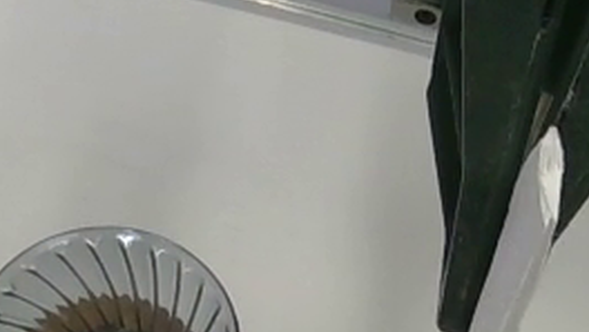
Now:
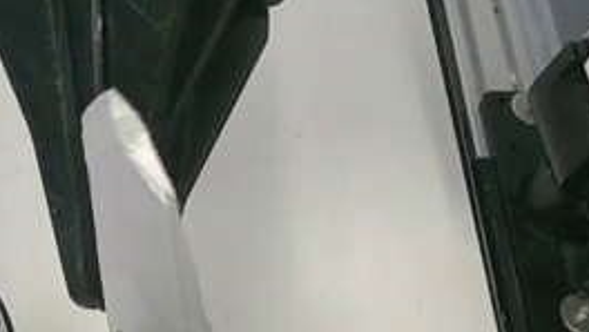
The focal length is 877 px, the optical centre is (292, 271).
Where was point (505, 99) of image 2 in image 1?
out of view
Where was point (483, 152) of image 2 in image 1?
out of view
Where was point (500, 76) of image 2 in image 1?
out of view
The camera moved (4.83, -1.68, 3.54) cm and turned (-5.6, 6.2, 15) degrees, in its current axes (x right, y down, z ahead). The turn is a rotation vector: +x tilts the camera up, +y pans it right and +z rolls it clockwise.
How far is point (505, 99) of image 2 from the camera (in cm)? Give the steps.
Same point in image 1: out of view, so can't triangulate
Estimated depth ≈ 64.7 cm
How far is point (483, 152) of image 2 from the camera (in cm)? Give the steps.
Same point in image 1: out of view, so can't triangulate
Estimated depth ≈ 63.0 cm
